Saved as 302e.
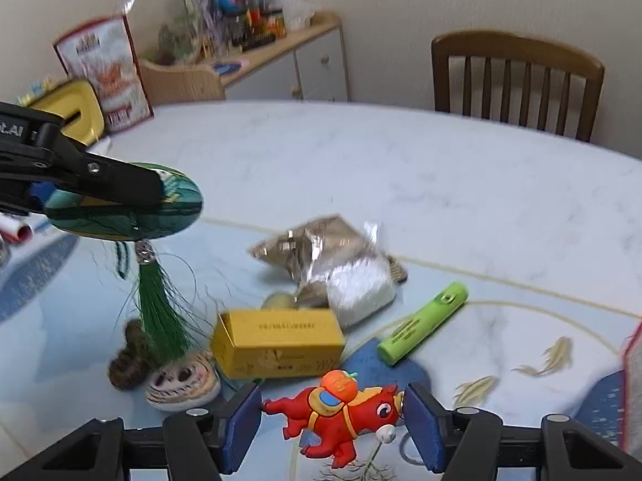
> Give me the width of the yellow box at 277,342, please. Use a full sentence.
To grasp the yellow box at 277,342, the gripper must open about 0.043 m.
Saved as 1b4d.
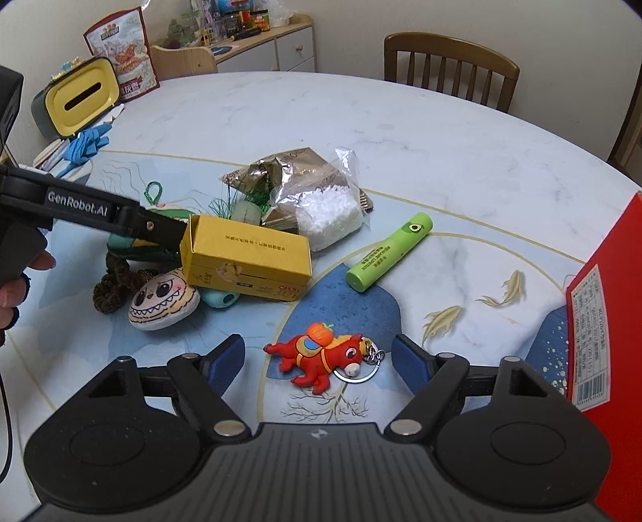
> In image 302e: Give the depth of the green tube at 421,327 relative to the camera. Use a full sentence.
The estimated depth of the green tube at 421,327 from the camera is 0.271 m.
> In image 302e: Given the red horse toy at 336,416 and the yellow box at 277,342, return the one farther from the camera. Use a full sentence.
From the camera's viewpoint, the farther of the red horse toy at 336,416 and the yellow box at 277,342 is the yellow box.
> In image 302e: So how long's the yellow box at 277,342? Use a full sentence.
Lengthwise, the yellow box at 277,342 comes in at around 0.085 m.
